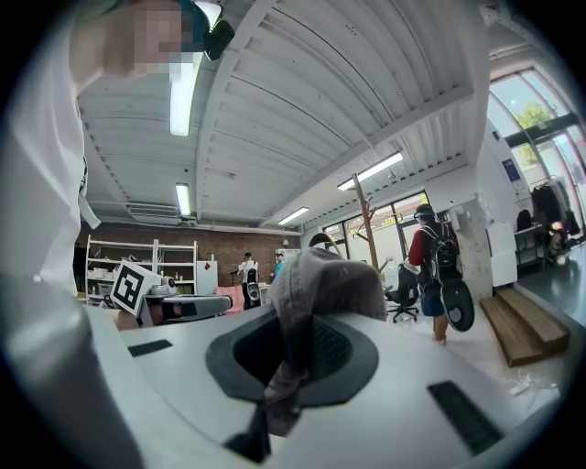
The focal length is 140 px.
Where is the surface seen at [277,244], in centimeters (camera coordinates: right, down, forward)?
(-66.9, 36.1, 530.6)

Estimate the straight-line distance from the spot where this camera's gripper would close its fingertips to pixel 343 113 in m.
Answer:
2.082

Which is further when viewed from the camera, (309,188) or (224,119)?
(309,188)

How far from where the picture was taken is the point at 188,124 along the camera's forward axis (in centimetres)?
91.0

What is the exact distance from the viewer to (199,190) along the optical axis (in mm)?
2437

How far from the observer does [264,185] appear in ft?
9.238

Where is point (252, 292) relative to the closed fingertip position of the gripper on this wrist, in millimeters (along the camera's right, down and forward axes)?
(-1157, 1518, 3397)

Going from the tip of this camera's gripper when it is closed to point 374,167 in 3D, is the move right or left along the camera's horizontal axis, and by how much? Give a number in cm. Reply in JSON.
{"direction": "right", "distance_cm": 122.8}

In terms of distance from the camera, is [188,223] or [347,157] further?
[188,223]

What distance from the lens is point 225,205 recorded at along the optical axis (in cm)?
343.3

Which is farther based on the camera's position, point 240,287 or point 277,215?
point 277,215

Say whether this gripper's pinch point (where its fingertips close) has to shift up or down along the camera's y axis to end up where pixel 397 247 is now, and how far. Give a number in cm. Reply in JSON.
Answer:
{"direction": "down", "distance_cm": 29.7}

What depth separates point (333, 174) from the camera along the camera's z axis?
7.573ft

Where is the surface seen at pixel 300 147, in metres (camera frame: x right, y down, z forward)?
(0.086, -1.338, 1.922)

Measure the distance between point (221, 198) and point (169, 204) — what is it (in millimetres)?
1508

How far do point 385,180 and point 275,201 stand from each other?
287.3cm

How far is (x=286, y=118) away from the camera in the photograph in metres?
1.413

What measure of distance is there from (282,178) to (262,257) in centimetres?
306.9

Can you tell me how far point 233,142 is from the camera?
5.411 feet

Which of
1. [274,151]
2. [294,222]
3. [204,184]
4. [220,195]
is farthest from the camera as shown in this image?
[294,222]

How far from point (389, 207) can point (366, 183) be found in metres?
1.109

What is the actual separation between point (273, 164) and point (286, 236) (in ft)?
11.870

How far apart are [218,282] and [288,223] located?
10.711ft

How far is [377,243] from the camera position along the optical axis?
3749mm

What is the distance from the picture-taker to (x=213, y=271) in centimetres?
331.4

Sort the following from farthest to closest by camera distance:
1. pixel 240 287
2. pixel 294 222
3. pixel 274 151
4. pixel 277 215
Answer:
1. pixel 294 222
2. pixel 277 215
3. pixel 240 287
4. pixel 274 151

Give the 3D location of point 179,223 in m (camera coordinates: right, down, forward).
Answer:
(-3.456, -0.324, 3.401)
